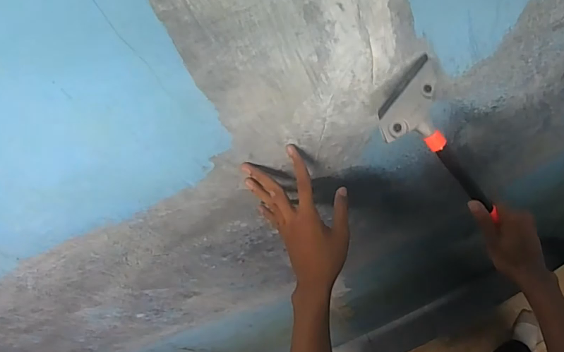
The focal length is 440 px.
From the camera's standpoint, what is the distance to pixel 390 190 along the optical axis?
764 mm

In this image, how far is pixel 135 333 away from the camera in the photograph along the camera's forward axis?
0.964 metres

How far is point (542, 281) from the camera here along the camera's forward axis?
1.549 ft

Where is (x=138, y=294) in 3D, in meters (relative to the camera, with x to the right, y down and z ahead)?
(-0.281, 0.227, 0.784)

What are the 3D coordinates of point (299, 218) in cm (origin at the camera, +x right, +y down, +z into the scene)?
(2.1, 5.4, 55.5)

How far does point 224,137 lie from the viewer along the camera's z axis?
1.639 feet

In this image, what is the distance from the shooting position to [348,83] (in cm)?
48.6

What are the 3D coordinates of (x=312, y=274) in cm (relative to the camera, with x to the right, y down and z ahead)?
(3.5, 12.1, 52.8)

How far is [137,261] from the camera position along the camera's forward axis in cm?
67.9

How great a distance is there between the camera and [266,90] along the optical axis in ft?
1.500

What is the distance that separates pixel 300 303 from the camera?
1.719 feet

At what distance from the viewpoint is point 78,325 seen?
836 mm
